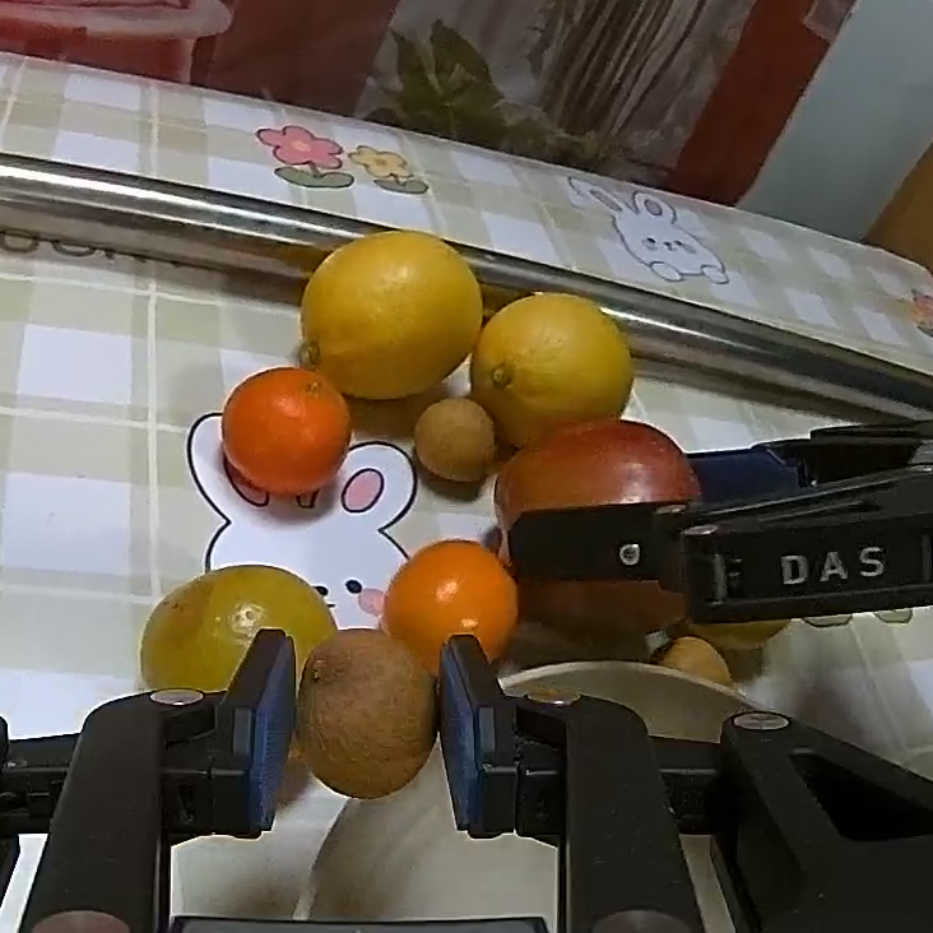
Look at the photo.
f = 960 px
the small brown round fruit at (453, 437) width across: 1.0 inches
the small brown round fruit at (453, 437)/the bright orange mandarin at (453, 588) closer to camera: the bright orange mandarin
